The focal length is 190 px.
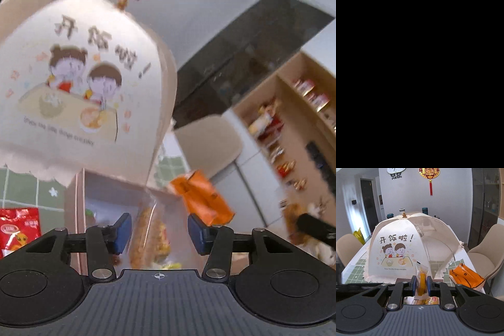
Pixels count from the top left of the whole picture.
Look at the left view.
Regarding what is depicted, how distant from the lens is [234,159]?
3.773 ft

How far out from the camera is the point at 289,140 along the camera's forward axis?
1.22 m

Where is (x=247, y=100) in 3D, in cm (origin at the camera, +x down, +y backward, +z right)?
(-49.4, -127.9, 58.8)

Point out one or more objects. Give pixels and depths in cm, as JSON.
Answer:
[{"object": "pinkish box", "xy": [80, 206], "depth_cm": 20.0}, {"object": "orange packet", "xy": [200, 199], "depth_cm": 42.4}, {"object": "big dome food cover", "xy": [62, 90], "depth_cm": 22.9}]

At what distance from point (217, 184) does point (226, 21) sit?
164.4 centimetres

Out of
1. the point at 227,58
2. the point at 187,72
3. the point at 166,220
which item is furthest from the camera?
the point at 187,72

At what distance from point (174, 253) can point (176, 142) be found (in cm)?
41.8

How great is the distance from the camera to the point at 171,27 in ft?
4.83

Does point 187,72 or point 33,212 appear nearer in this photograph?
point 33,212

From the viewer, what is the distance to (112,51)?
9.96 inches

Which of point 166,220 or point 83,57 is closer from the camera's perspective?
point 83,57

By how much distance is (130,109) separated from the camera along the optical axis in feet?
1.00

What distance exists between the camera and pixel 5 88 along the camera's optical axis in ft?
0.57

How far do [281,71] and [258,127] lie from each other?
0.49 meters

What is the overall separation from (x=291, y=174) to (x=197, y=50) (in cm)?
149.1

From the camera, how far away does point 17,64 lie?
17.1 cm

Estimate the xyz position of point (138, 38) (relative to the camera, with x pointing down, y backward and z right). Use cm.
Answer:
(-23.5, -28.8, -5.1)

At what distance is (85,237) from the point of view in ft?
0.28
